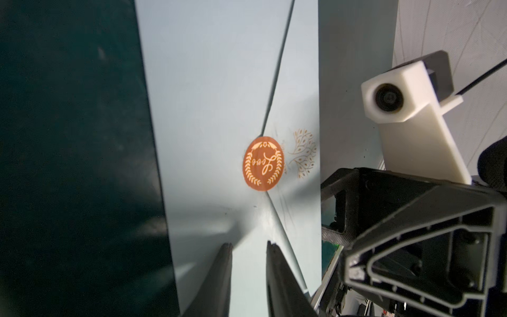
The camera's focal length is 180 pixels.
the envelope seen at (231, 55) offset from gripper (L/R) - Left by 0.8 cm.
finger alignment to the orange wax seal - Right by 0.7 cm; up by 4.0 cm.
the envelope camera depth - 7.6 cm.
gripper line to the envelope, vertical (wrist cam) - Up by 8.9 cm.
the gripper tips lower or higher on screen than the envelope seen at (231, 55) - Lower.
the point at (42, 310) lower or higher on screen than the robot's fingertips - Lower.
